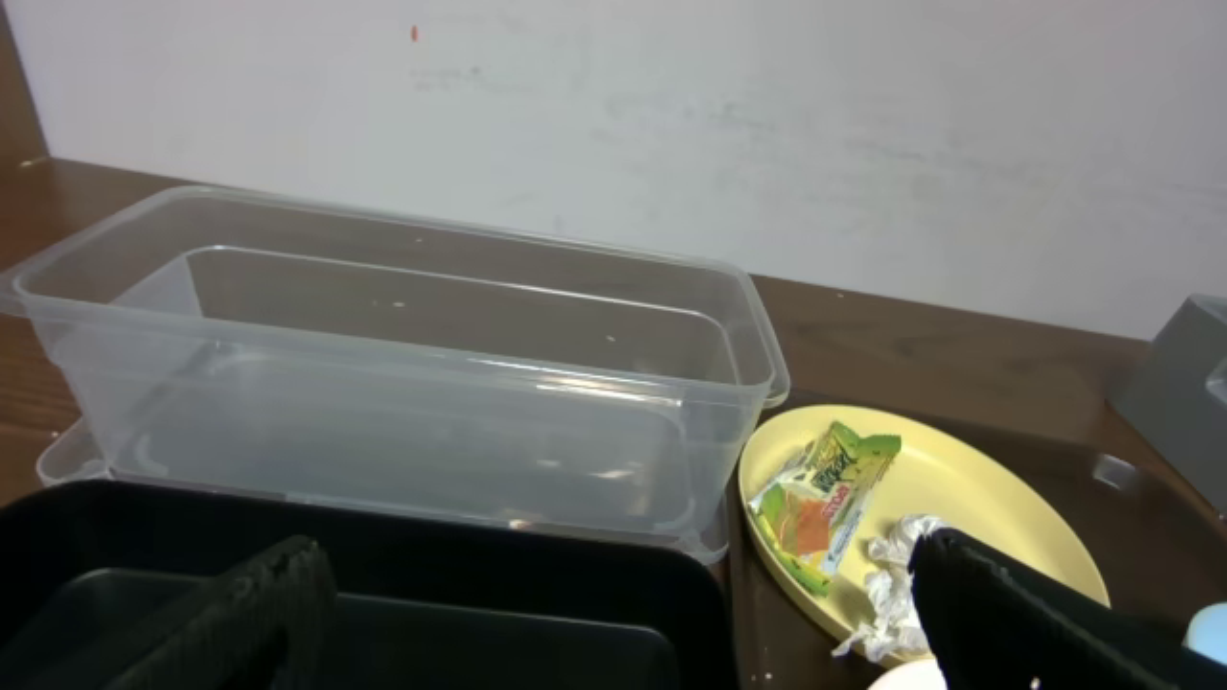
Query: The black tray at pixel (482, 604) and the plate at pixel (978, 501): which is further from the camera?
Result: The plate
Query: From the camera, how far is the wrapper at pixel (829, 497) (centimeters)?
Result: 33.8 cm
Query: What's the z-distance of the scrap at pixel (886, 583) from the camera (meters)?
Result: 0.291 m
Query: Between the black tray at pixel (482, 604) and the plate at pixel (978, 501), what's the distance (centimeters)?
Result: 28.6 cm
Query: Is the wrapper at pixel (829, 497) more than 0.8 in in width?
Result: Yes
